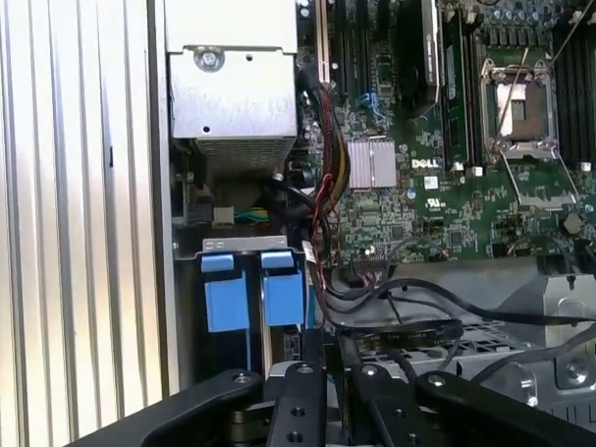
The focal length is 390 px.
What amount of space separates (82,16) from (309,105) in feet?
0.711

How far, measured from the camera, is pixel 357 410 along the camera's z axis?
0.099m

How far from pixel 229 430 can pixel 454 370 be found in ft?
0.755

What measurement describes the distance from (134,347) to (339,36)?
33.1cm

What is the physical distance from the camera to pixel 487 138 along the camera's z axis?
1.225ft

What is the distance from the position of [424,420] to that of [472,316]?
0.322 meters

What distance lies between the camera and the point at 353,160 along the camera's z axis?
0.346 m

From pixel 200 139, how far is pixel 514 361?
0.769 ft

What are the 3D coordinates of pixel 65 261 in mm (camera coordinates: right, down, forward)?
(-200, 33, 331)

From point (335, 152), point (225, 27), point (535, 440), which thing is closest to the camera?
point (535, 440)

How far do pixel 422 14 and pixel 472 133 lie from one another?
123mm

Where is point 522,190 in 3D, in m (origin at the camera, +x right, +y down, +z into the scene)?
(0.221, -0.033, 0.380)

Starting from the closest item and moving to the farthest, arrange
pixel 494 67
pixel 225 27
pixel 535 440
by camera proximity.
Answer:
pixel 535 440, pixel 225 27, pixel 494 67

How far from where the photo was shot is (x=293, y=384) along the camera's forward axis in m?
0.098

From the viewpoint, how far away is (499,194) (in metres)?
0.377

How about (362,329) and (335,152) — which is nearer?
(335,152)

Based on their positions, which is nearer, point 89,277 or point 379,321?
point 89,277

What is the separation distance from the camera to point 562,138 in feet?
1.258

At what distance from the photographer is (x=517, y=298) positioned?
319 millimetres

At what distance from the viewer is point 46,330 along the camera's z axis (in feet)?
1.067

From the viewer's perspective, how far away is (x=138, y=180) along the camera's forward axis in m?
0.346

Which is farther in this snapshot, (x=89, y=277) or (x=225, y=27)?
(x=89, y=277)

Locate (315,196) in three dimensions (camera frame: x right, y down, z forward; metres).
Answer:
(0.013, -0.019, 0.286)
